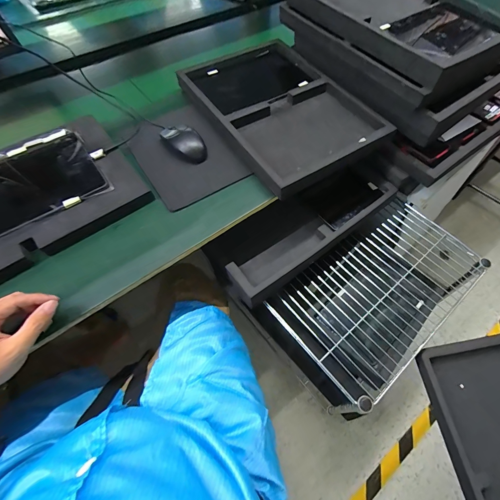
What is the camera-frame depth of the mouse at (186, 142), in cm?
57.3
